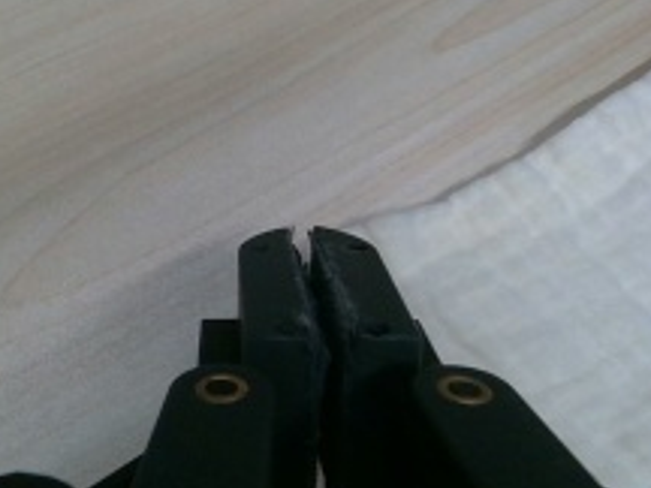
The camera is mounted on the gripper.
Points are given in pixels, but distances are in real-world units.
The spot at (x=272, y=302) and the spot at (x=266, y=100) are 6.1 cm apart.
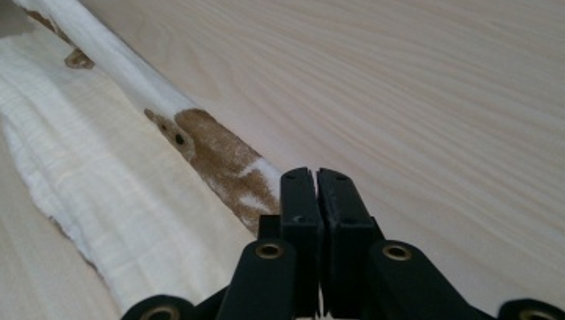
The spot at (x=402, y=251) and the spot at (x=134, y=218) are 13.8 cm apart.
